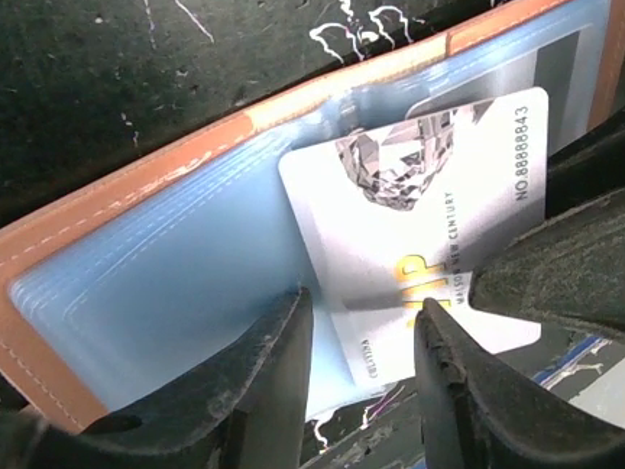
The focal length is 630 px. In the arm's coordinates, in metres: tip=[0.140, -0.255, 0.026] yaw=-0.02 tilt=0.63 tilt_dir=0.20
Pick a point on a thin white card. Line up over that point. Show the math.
Thin white card: at (415, 193)
Going straight down, the gripper lands at: (354, 298)
Error right in the image ≈ 0.014 m
Error up in the image ≈ 0.029 m
Image right, in the arm's axes = (cos(yaw), sin(yaw)) = (cos(-0.02), sin(-0.02)) = (1.000, -0.020)
Image up, in the arm's axes = (-sin(yaw), cos(yaw)) = (0.020, 1.000)
Move = error right × image right + error up × image up = 0.014 × (1.000, -0.020) + 0.029 × (0.020, 1.000) = (0.015, 0.029) m
New position = tip + move = (0.140, -0.255) + (0.015, 0.029) = (0.155, -0.226) m
Length of the move = √(0.015² + 0.029²) = 0.033 m
Lined up before moving (within 0.02 m)? 0.033 ≥ 0.02, so no
